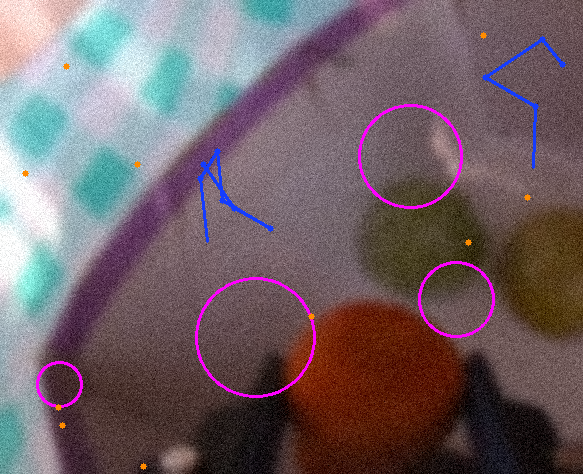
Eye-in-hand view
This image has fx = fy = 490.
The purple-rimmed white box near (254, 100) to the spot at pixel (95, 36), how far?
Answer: Taking depth into account, the purple-rimmed white box near (254, 100) and the spot at pixel (95, 36) are 36.7 cm apart.
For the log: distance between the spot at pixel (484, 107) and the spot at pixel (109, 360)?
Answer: The 3D distance between the spot at pixel (484, 107) and the spot at pixel (109, 360) comes to 22.9 cm.
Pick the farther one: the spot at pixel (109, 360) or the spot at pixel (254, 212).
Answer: Between the spot at pixel (109, 360) and the spot at pixel (254, 212), the one lying at greater depth is the spot at pixel (254, 212).
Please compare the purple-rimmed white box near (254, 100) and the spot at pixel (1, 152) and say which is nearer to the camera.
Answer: Of the two, the purple-rimmed white box near (254, 100) and the spot at pixel (1, 152), the one nearest the camera is the purple-rimmed white box near (254, 100).
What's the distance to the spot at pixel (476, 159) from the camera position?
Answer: Seen from the camera, the spot at pixel (476, 159) lies at a depth of 26.0 cm.
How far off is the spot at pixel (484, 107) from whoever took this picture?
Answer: The spot at pixel (484, 107) lies at roughly 25.2 cm from the camera.
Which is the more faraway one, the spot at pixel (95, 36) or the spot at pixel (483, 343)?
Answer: Comparing the spot at pixel (95, 36) with the spot at pixel (483, 343), the object at greater depth is the spot at pixel (95, 36).
